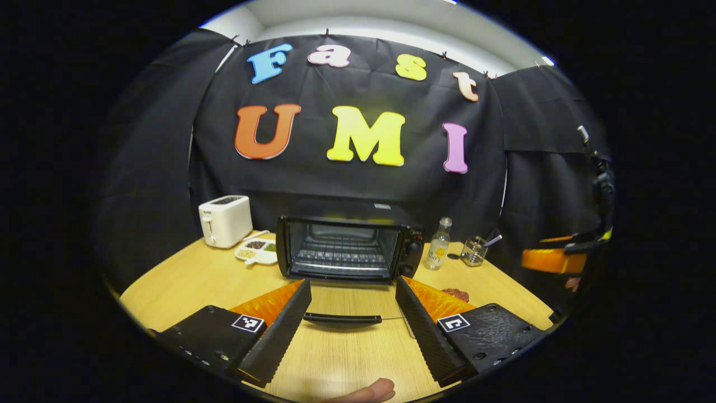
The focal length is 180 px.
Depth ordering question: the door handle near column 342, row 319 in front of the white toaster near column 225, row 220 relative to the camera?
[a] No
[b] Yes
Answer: b
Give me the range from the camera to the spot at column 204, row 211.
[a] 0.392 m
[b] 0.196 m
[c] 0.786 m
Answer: a
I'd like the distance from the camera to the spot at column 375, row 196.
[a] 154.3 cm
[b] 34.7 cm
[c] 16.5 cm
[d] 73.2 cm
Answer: d
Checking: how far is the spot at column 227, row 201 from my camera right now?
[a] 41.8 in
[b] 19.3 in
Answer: b
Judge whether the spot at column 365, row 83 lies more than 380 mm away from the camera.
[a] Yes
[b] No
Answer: a
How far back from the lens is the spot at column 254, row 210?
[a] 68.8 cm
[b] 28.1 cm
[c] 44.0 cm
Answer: a
